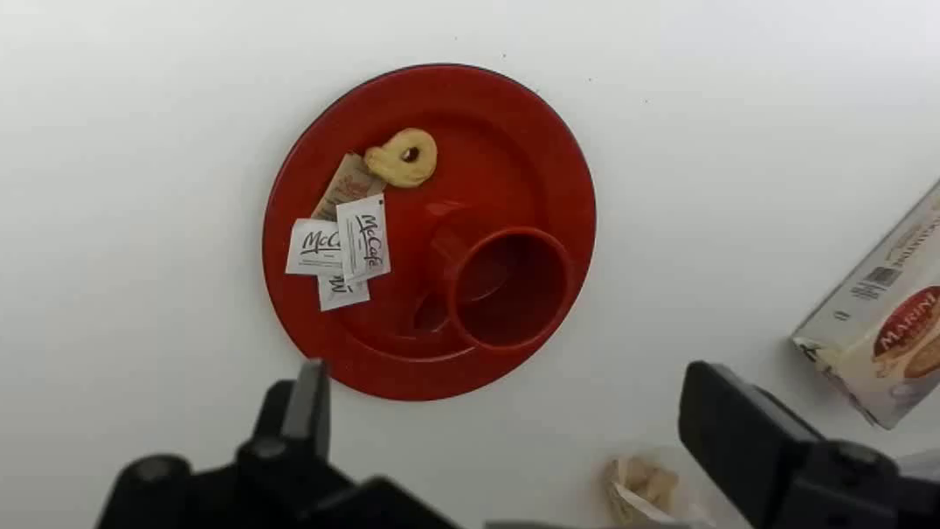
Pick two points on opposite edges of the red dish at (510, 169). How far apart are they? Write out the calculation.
True size: about 25.5 cm
Edges: (306, 355), (551, 109)
Size in the image = sqrt((551 - 306)^2 + (355 - 109)^2) = 347 px
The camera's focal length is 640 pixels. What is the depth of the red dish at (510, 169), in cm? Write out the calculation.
Distance from the camera = focal length * true size / size in the image = 640 * 25.5 / 347 = 47.0 cm
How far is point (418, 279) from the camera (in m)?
0.509
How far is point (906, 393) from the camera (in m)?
0.575
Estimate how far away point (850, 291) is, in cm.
58.3
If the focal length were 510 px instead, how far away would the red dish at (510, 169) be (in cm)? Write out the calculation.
Distance from the camera = focal length * true size / size in the image = 510 * 25.5 / 347 = 37.5 cm
